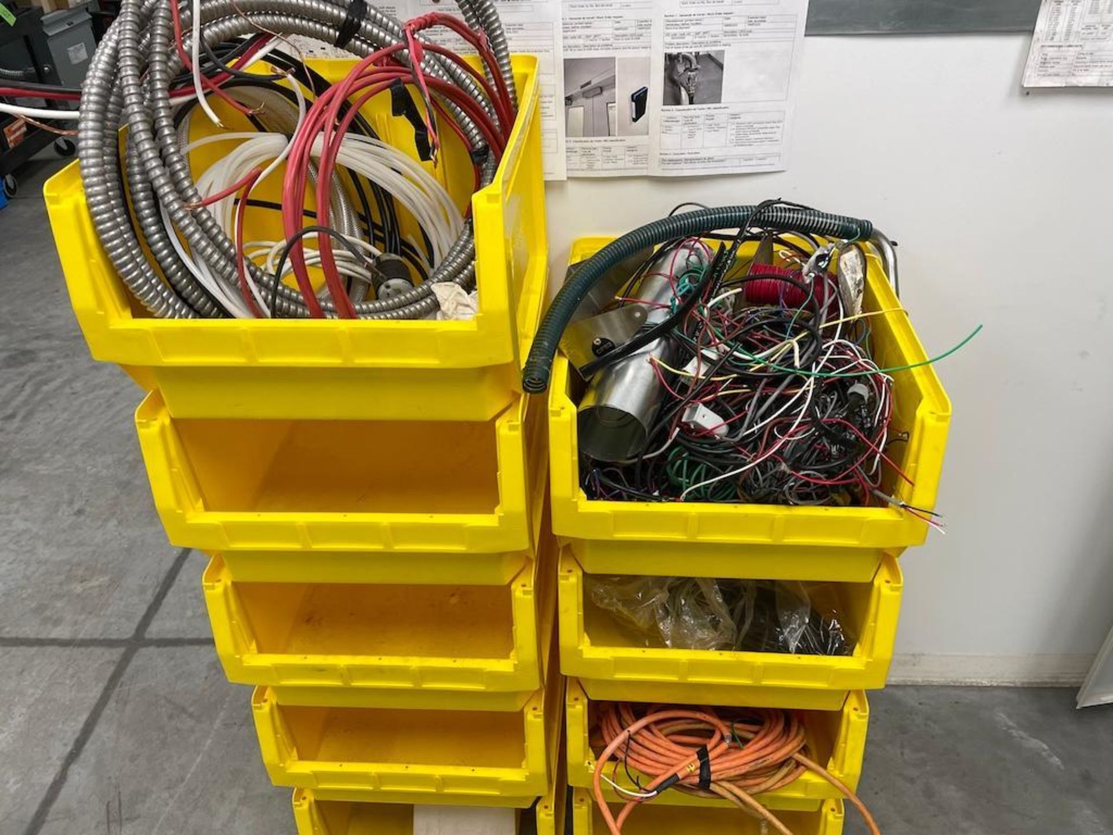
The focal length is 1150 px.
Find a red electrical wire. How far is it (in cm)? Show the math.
Location: (338, 126)
Edge pixels: (287, 237), (472, 32)
Apparent size = sqrt((472 - 287)**2 + (237 - 32)**2) = 276 px
Real size ~ 26.3 cm
Depth = focal length * real size / apparent size = 1150 * 26.3 / 276 = 109.6 cm
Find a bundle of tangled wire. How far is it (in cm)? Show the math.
Location: (761, 385)
Edge pixels: (745, 499), (785, 235)
Apparent size = sqrt((785 - 745)**2 + (499 - 235)**2) = 267 px
Real size ~ 27.4 cm
Depth = focal length * real size / apparent size = 1150 * 27.4 / 267 = 118.0 cm
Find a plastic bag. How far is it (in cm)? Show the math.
Location: (726, 612)
Edge pixels: (592, 599), (844, 628)
Apparent size = sqrt((844 - 592)**2 + (628 - 599)**2) = 254 px
Real size ~ 29.6 cm
Depth = focal length * real size / apparent size = 1150 * 29.6 / 254 = 134.0 cm
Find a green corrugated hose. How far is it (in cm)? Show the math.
Location: (659, 236)
Edge pixels: (522, 370), (869, 222)
Apparent size = sqrt((869 - 522)**2 + (370 - 222)**2) = 377 px
Real size ~ 41.0 cm
Depth = focal length * real size / apparent size = 1150 * 41.0 / 377 = 125.1 cm
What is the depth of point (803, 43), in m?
1.305
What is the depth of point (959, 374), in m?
1.500
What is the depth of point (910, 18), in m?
1.278
